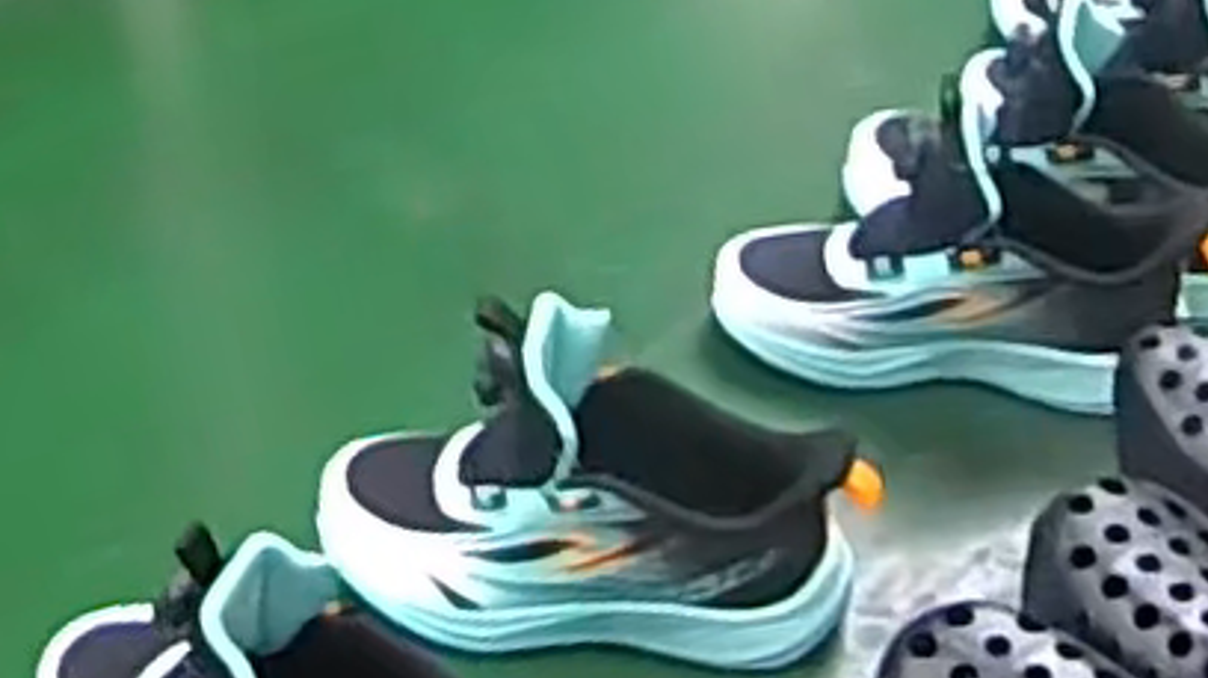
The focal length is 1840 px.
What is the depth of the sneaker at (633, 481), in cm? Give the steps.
Edge pixels: (316, 488), (879, 488)
Actual size across the view ≈ 22.2 cm
Size in pixels = 879 - 316 = 563 px
Distance = focal length × actual size / size in pixels = 1840 × 22.2 / 563 = 72.6 cm
